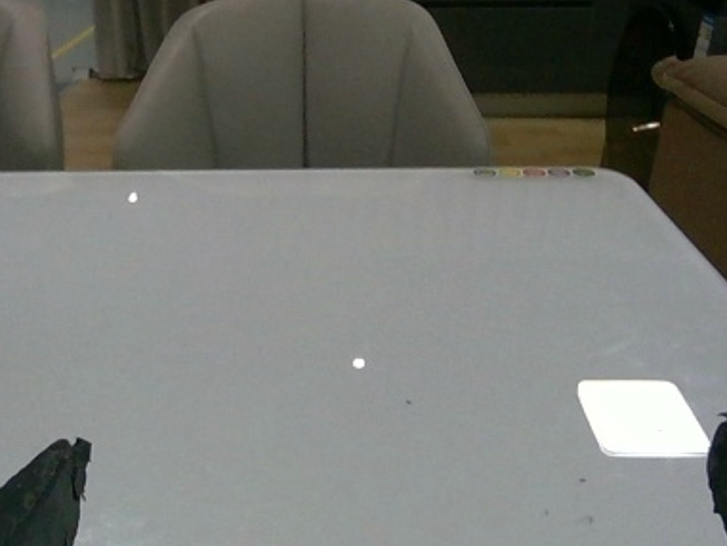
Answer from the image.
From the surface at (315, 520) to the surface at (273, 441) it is 70 mm.
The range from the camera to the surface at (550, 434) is 505 mm.
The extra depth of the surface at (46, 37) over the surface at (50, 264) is 331 mm.
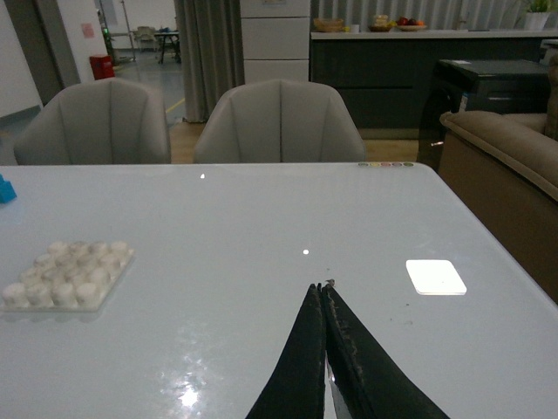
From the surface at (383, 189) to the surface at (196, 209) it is 397 mm.
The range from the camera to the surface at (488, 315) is 441 mm.
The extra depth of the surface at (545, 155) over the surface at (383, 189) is 348 mm.
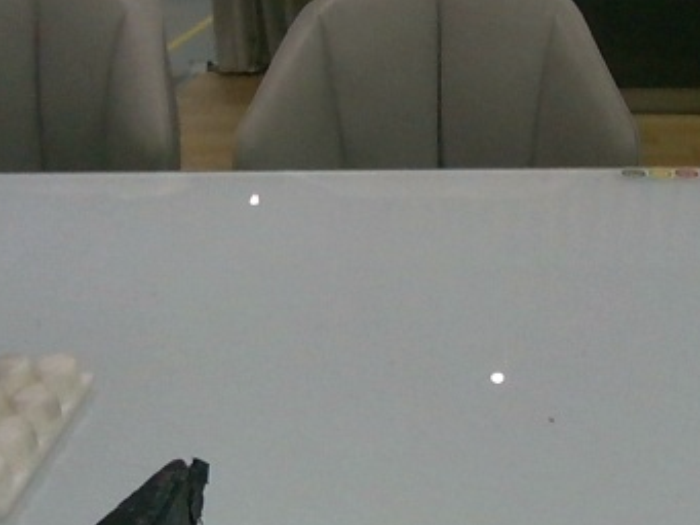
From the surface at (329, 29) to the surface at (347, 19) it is 26 mm.
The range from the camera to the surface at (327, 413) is 534 mm.
